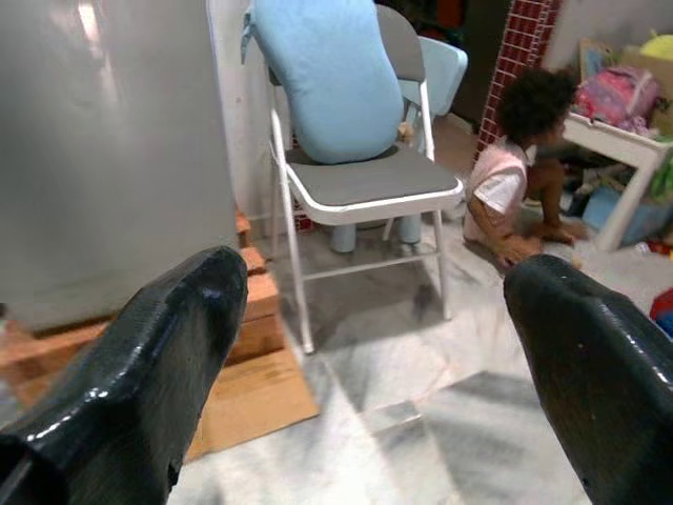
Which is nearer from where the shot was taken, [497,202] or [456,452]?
[456,452]

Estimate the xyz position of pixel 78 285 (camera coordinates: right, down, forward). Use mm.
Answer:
(-500, 69, 820)

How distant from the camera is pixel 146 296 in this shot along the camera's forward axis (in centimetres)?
7.3

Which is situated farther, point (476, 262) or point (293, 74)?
point (476, 262)

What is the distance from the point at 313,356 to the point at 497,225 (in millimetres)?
713

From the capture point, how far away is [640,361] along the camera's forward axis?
0.06 metres

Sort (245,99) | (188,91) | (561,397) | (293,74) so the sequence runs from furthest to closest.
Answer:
1. (245,99)
2. (293,74)
3. (188,91)
4. (561,397)

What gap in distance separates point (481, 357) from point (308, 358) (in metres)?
0.44

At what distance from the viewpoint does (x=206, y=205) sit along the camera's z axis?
0.85 meters

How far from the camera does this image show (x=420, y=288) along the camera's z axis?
126.9 cm

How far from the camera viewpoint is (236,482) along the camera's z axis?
32.43 inches

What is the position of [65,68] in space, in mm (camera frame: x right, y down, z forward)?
(-400, -268, 624)

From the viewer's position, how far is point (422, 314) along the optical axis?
118.9 cm

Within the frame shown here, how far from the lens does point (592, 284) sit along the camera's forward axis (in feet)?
0.26

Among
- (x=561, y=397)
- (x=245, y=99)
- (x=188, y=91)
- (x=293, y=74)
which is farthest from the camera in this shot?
(x=245, y=99)

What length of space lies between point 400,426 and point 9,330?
84.0cm

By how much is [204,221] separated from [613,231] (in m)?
1.33

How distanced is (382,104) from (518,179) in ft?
1.66

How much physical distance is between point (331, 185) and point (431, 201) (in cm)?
22.0

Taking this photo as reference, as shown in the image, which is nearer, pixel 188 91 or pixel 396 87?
pixel 188 91

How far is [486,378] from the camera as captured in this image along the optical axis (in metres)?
1.03

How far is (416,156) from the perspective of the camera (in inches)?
42.54

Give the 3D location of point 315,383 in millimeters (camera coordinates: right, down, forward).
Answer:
(-48, 314, 1000)
